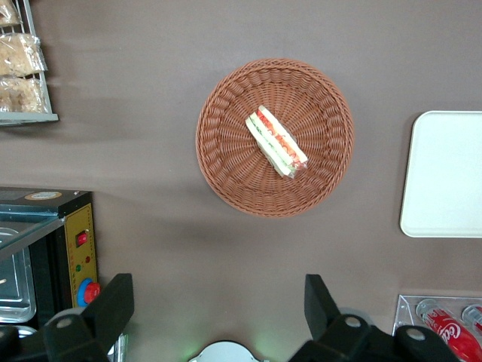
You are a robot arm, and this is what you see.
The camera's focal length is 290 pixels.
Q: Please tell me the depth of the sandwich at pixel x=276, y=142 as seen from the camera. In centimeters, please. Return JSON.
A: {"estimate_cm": 50.4}
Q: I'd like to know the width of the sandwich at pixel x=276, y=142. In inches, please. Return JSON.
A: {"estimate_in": 2.2}
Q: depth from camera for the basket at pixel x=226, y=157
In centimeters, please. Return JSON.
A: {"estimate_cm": 59.5}
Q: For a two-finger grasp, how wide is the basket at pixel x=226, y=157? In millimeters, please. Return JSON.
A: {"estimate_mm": 291}
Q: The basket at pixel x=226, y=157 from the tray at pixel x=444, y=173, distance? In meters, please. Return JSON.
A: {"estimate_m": 0.455}
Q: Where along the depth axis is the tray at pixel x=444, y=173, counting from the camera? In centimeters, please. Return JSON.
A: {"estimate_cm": 60.4}
